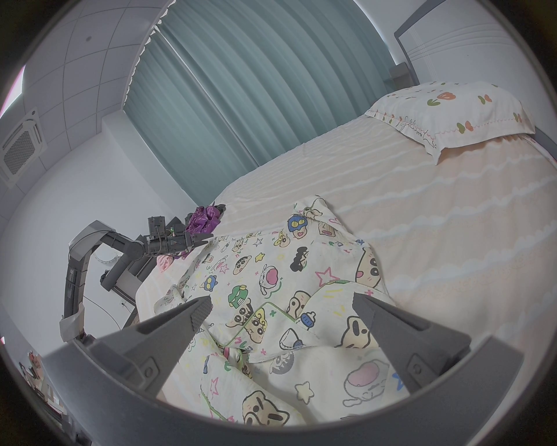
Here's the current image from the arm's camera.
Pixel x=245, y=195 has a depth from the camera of 0.808 m.
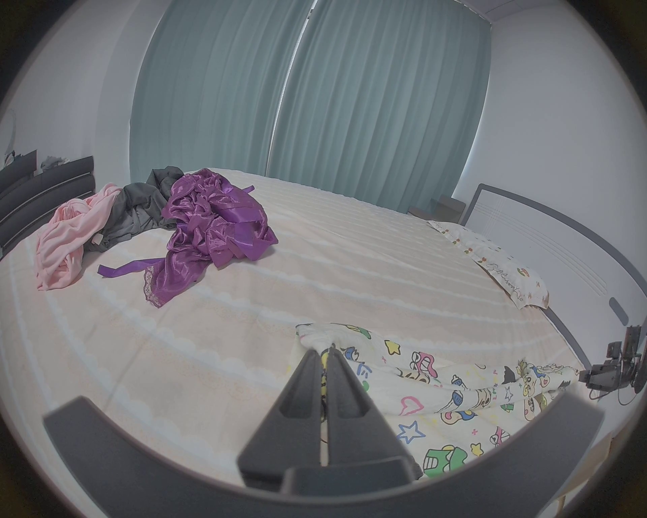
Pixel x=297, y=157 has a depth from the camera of 1.224 m.
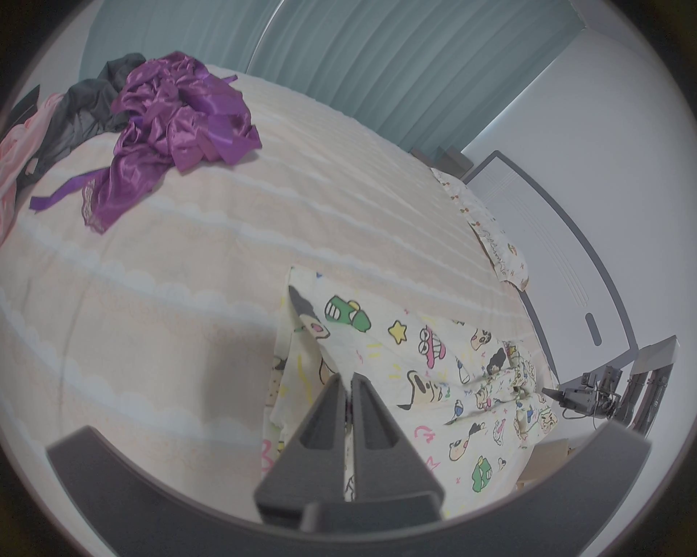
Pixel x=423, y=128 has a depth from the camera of 1.162 m.
